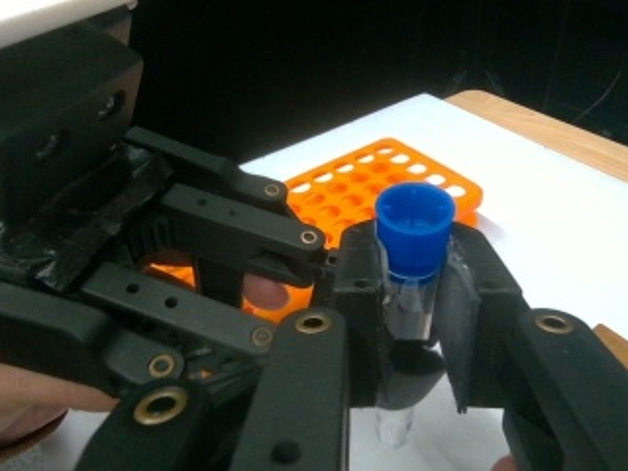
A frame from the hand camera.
Q1. Actual length of the blue cap at (415, 205), please. No need to be exact.
A1. 2 cm

Q2. Would a ruler show the blue cap at (415, 205) as wider than 3 cm?
A2. no

